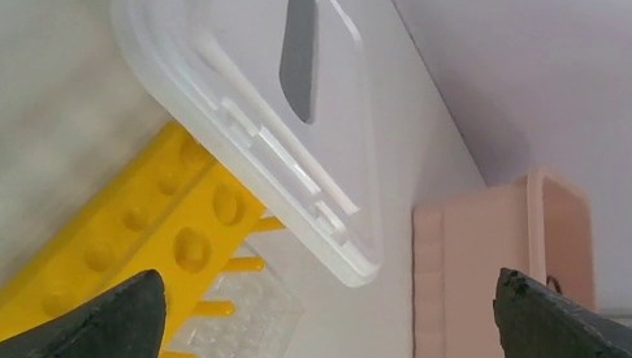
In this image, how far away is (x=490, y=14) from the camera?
62.1cm

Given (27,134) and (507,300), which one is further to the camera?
(27,134)

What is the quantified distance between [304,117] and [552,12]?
394 mm

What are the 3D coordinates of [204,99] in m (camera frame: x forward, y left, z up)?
(0.245, 0.048, 0.034)

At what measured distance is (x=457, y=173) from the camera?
70.8 cm

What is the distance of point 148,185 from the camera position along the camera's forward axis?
0.33 meters

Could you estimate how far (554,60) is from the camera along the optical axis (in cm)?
63.5

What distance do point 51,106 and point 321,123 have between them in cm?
15.2

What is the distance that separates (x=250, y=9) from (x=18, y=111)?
0.13 m

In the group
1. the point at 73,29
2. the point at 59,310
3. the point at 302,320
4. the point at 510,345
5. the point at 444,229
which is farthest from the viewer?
the point at 444,229

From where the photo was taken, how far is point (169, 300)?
24.3 centimetres

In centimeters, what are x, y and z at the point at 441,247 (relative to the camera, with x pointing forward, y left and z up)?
(57.3, -13.0, -7.2)

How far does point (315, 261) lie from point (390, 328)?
0.14m

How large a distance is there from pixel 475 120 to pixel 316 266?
37.9 cm

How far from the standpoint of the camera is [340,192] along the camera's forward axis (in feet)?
1.09

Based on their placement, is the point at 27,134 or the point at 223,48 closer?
the point at 223,48

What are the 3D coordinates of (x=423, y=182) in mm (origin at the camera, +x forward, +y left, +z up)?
(633, -122, -5)

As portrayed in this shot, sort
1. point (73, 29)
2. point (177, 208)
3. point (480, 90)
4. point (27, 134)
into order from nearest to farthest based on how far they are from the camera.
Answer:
point (177, 208)
point (27, 134)
point (73, 29)
point (480, 90)

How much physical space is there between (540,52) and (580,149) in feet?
0.53

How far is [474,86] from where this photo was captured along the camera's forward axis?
702 mm

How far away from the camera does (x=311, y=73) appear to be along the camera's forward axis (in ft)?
1.21

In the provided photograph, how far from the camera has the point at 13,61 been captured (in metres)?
0.29

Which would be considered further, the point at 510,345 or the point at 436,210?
the point at 436,210
